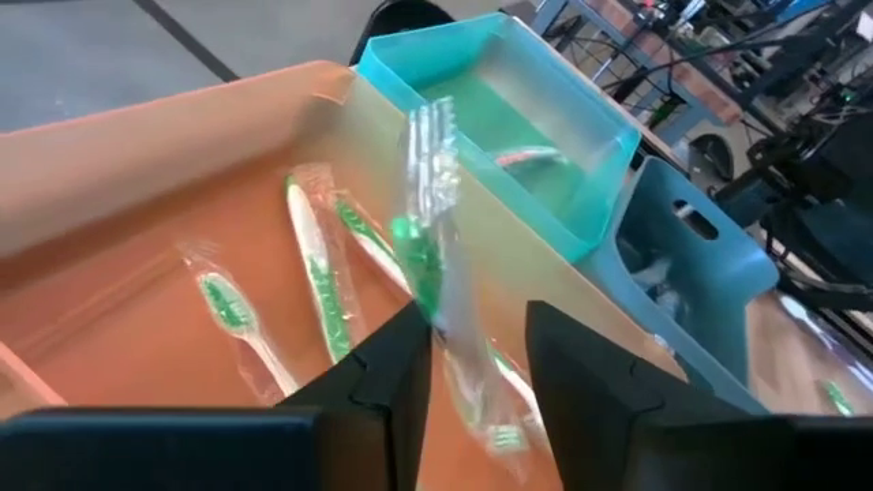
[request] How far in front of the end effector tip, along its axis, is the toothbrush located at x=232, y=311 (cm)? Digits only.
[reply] 6.5
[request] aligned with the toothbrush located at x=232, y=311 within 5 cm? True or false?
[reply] False.
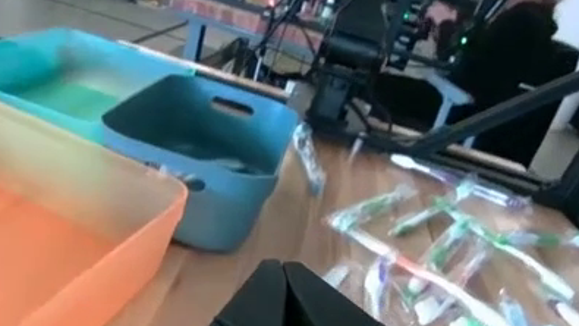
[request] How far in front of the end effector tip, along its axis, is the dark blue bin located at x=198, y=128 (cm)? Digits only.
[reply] 43.7
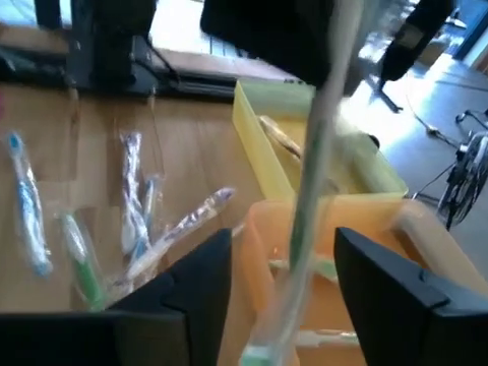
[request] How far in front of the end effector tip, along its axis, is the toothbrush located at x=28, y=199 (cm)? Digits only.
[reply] 19.7
